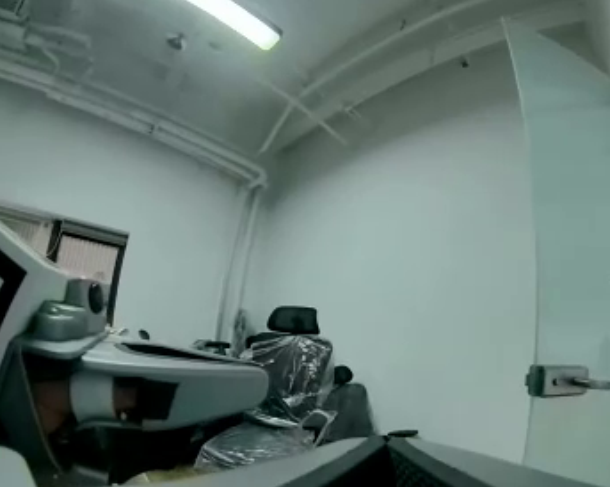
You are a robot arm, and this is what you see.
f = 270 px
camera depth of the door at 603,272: 15.8 inches
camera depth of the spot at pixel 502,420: 35.8 inches
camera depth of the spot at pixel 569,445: 11.1 inches
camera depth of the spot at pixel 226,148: 118.4 inches
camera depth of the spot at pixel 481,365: 43.5 inches
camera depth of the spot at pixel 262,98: 114.4 inches
